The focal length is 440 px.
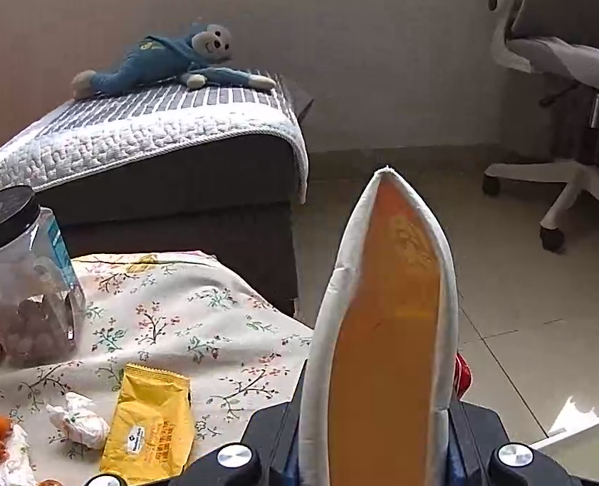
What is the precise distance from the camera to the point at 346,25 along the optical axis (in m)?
1.135

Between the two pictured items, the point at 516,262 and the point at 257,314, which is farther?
the point at 516,262

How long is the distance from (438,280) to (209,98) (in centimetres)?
70.4

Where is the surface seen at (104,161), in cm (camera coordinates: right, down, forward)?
(-29.4, -12.1, 60.5)

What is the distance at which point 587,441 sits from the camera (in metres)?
0.278

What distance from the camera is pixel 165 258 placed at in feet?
1.693

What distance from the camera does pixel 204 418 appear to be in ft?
1.094

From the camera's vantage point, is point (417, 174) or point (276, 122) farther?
point (417, 174)

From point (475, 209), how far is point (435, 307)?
1.167 meters

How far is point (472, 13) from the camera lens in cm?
113.8

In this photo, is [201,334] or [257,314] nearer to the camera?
[201,334]

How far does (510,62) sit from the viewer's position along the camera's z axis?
101.7cm

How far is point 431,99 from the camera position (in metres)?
1.279

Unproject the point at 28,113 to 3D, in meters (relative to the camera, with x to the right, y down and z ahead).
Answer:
(-0.832, -0.391, 1.106)

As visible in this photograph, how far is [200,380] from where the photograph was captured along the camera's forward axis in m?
0.371

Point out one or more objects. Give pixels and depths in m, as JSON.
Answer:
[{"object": "white wad", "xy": [80, 418], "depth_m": 0.306}, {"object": "snack bag", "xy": [384, 363], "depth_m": 0.085}, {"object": "floral table", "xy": [213, 308], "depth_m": 0.447}, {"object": "yellow wrapper", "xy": [149, 425], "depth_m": 0.315}, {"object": "ottoman", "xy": [170, 166], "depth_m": 0.620}]

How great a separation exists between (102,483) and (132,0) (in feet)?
4.118

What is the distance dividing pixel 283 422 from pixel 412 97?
4.335ft
